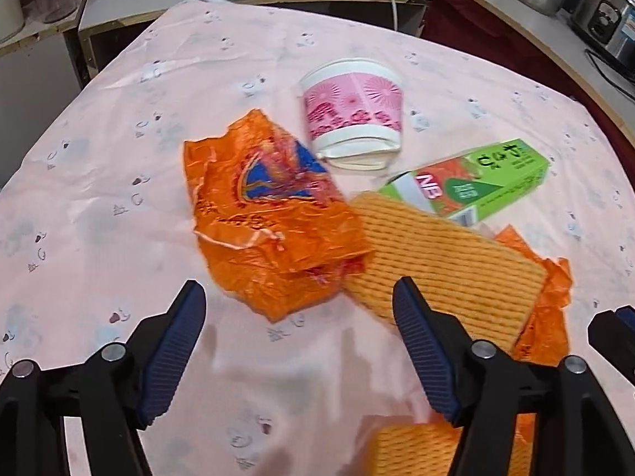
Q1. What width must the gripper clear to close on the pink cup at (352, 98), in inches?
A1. That'd be about 2.9 in.

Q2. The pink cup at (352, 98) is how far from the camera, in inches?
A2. 9.6 in or so.

